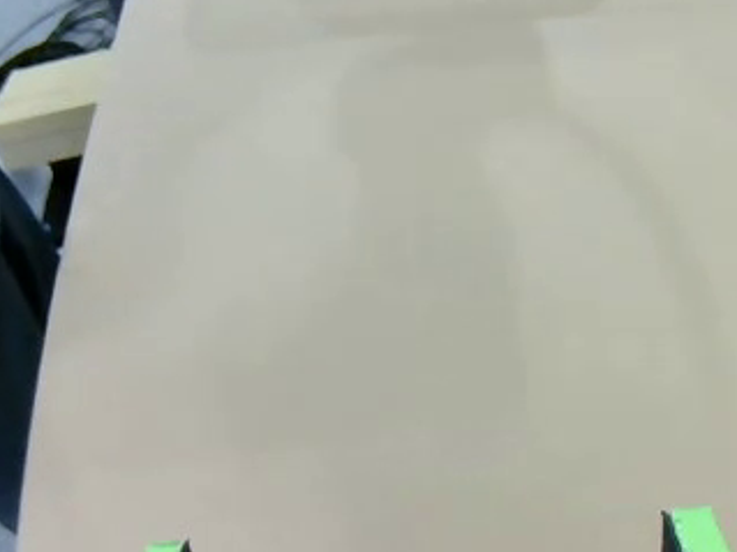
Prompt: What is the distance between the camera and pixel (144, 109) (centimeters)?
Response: Its depth is about 61 cm.

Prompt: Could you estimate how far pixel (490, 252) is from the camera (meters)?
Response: About 0.50 m.

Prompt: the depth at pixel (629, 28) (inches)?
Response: Around 23 in.

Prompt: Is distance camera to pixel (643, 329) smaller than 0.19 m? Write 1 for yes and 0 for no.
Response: 0

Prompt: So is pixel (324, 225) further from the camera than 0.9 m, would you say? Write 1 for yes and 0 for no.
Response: 0

